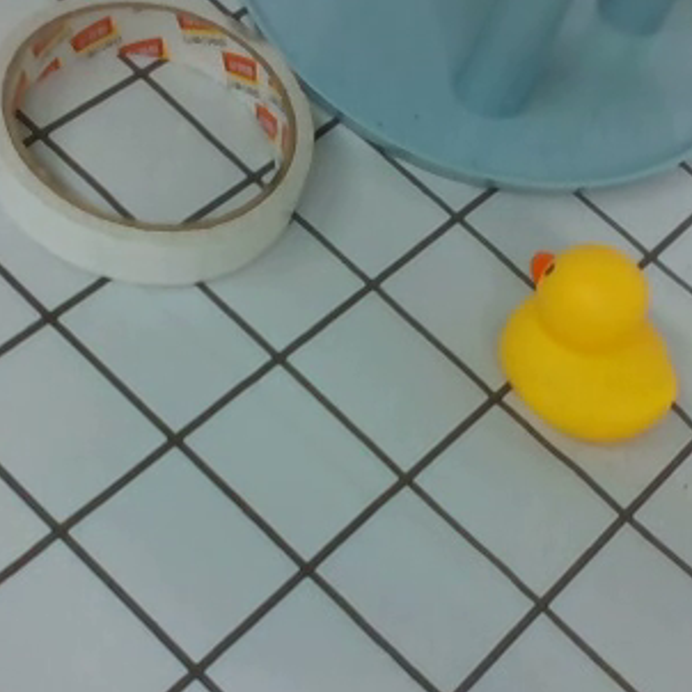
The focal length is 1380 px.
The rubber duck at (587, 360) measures 4.0 centimeters across.
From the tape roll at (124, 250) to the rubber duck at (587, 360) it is 12.6 centimeters.
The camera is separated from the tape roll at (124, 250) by 36.3 centimeters.
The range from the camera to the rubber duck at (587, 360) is 36.7 centimeters.
